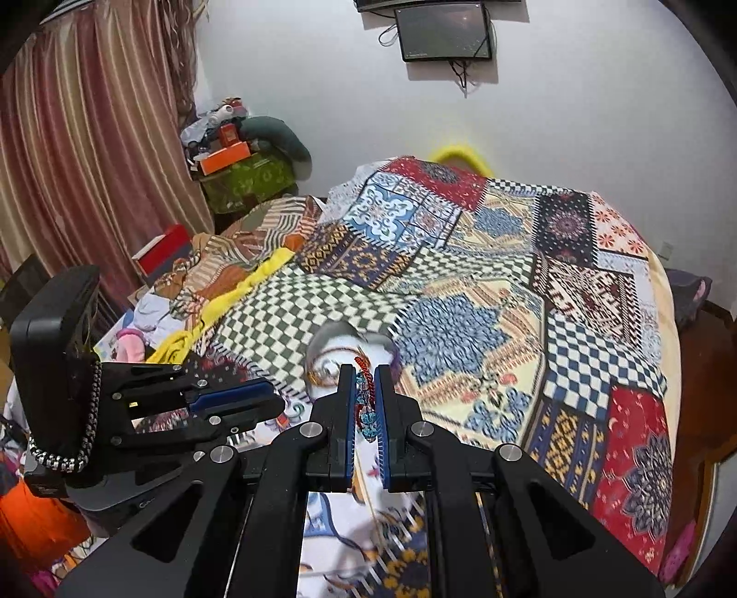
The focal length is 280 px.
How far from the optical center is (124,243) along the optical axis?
1253 mm

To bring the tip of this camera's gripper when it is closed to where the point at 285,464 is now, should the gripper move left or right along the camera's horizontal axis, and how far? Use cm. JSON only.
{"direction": "left", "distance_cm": 2.0}

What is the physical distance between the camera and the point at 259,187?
1.482m

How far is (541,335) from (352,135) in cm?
147.4

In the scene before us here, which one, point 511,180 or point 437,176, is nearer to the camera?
point 437,176

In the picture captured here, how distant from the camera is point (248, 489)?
62mm

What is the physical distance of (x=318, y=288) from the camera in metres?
0.421

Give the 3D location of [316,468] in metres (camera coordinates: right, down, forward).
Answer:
(-0.012, 0.044, 0.067)

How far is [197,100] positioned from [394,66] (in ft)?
4.878

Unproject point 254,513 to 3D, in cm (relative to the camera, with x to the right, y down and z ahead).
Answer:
(-2.3, 4.6, 4.7)

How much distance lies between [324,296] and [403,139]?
1.212 m

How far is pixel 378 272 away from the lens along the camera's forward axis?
46.7 cm

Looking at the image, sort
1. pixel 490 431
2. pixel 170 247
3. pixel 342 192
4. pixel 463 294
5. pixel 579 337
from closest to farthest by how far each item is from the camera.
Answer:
1. pixel 490 431
2. pixel 579 337
3. pixel 463 294
4. pixel 342 192
5. pixel 170 247

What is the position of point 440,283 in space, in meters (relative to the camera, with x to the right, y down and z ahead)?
(0.113, -0.029, 0.388)

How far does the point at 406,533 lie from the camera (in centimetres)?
14.8

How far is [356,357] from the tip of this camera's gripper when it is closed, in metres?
0.162

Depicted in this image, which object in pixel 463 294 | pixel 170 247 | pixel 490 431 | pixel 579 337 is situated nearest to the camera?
pixel 490 431

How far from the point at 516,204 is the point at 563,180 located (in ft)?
2.453

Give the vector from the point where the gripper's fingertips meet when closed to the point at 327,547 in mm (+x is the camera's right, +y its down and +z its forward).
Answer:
(-23, 136, 16)

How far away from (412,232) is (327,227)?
7.15 inches

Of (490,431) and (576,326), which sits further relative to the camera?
(576,326)

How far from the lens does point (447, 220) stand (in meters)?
0.560

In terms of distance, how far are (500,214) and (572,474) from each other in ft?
1.866

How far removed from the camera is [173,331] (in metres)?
0.657

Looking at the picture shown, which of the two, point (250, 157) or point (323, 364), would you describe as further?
point (250, 157)

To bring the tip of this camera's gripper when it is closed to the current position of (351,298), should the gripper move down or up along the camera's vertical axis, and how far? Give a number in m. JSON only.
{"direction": "up", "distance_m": 0.045}

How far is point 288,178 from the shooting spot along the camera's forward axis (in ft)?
5.439
